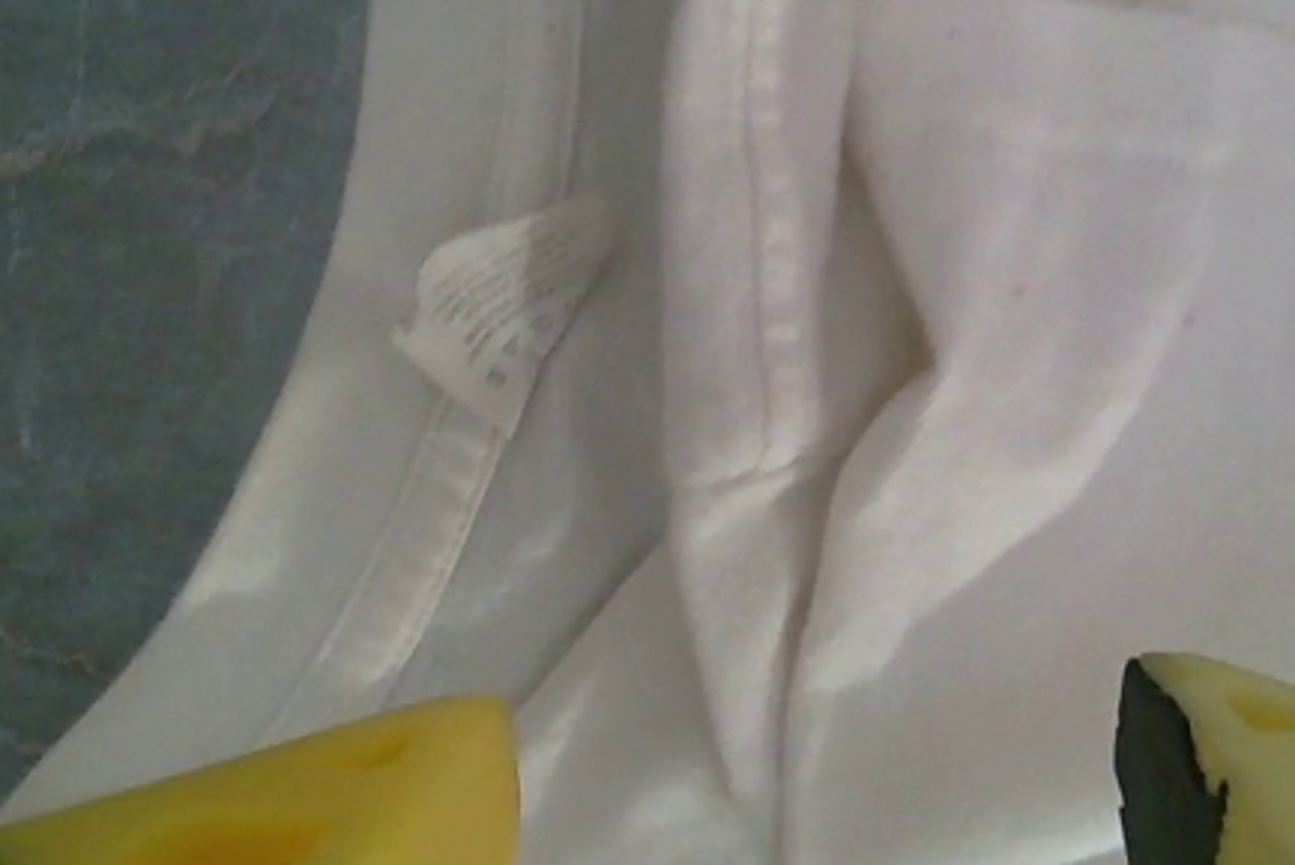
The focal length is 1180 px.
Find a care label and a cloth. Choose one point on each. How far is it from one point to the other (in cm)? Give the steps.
Care label: at (497, 294), depth ≈ 16.0 cm
Cloth: at (1182, 169), depth ≈ 16.8 cm
Difference in the image plane ≈ 9.7 cm
Depth difference = 16.8 - 16.0 = 0.8 cm
Straight-line distance = √(difference in the image plane² + depth difference²) = √(9.7² + 0.8²) = 9.7 cm
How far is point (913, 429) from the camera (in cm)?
15.3
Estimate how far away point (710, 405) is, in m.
0.146
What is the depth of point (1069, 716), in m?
0.155
